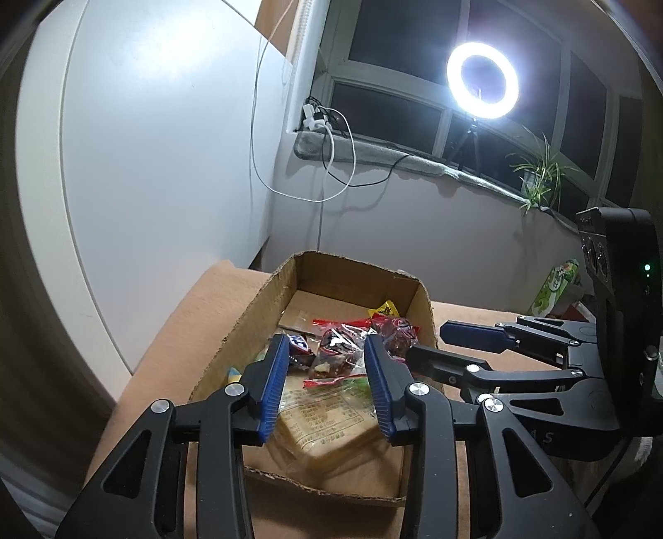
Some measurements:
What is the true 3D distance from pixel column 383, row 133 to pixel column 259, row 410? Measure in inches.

58.2 in

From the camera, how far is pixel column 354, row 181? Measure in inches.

26.4 in

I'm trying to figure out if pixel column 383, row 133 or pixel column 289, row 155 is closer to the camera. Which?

pixel column 289, row 155

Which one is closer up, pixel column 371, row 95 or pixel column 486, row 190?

pixel column 486, row 190

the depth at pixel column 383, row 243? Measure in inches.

29.8 in

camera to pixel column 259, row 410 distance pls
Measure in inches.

2.8 in

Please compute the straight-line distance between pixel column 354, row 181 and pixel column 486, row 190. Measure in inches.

16.2 in

